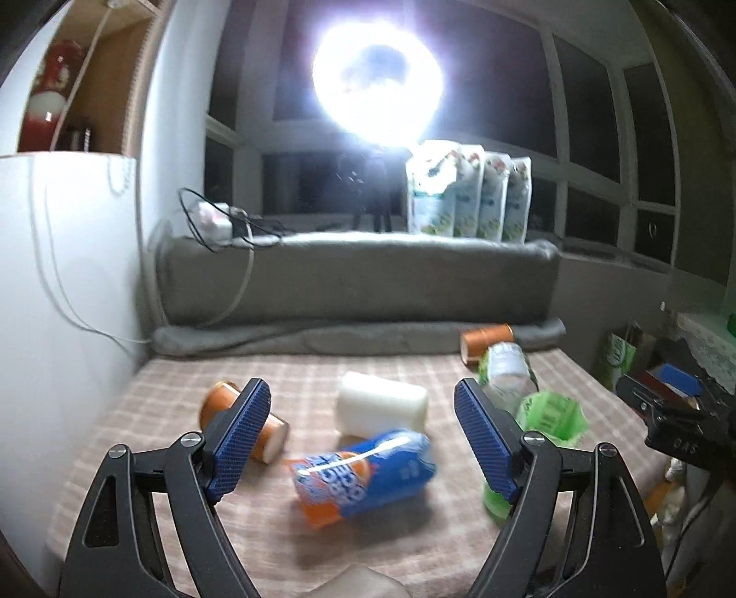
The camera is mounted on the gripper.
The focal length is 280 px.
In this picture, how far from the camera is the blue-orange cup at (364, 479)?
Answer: Roughly 19.1 centimeters.
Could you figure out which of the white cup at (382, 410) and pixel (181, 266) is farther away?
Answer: Pixel (181, 266).
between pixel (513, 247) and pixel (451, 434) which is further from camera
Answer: Pixel (513, 247).
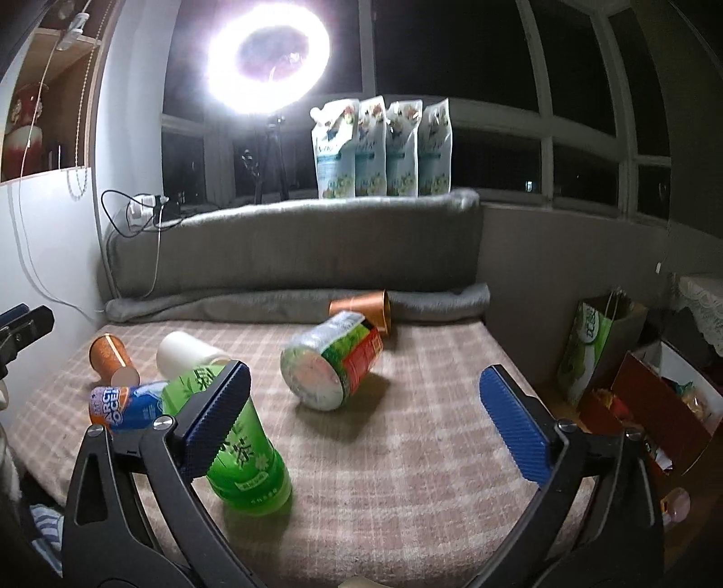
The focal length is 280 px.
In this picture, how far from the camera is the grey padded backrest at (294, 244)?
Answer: Roughly 46.4 centimeters.
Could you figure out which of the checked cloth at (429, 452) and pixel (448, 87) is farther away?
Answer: Pixel (448, 87).
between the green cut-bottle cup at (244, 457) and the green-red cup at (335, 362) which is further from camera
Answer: The green-red cup.
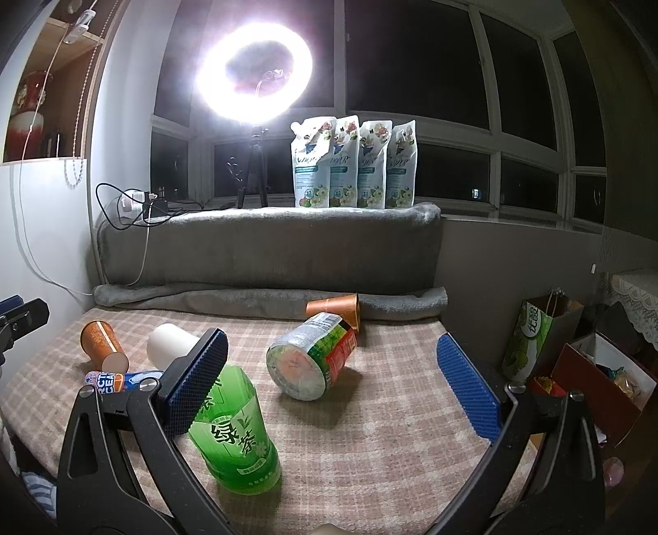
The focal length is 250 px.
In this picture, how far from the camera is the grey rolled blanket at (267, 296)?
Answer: Roughly 45.8 centimeters.
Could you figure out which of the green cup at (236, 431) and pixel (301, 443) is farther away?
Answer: Pixel (301, 443).
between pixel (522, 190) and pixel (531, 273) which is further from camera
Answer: Pixel (522, 190).
